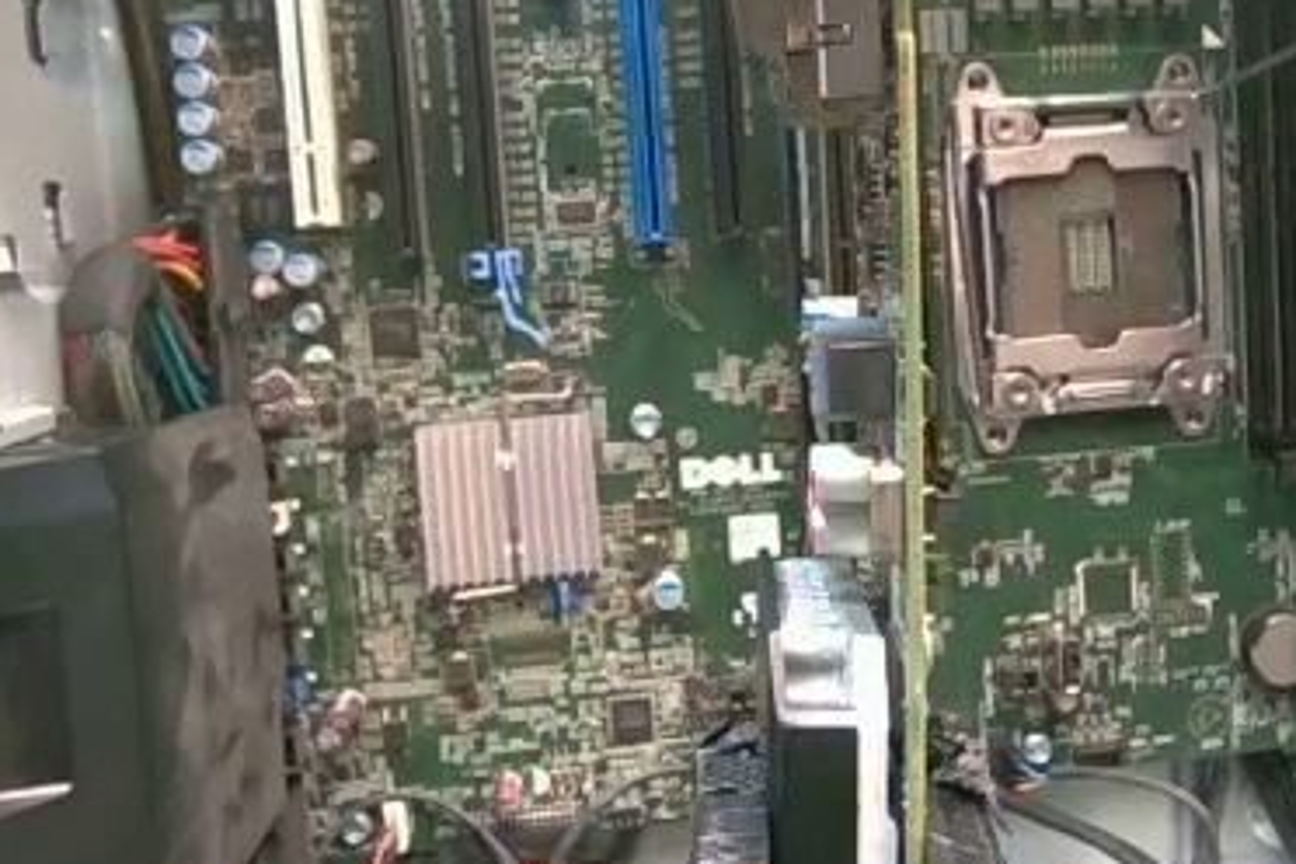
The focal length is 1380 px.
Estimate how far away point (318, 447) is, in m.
0.346
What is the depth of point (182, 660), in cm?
25.4
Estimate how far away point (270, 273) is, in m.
0.335
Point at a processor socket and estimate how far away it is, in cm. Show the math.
Position in the image: (1078, 200)
Edges: (1080, 98), (1093, 408)
Span in pixels = sqrt((1093 - 1080)**2 + (408 - 98)**2) = 310 px
Real span ~ 8.2 cm
Depth = focal length * real span / span in pixels = 1380 * 8.2 / 310 = 36.5 cm
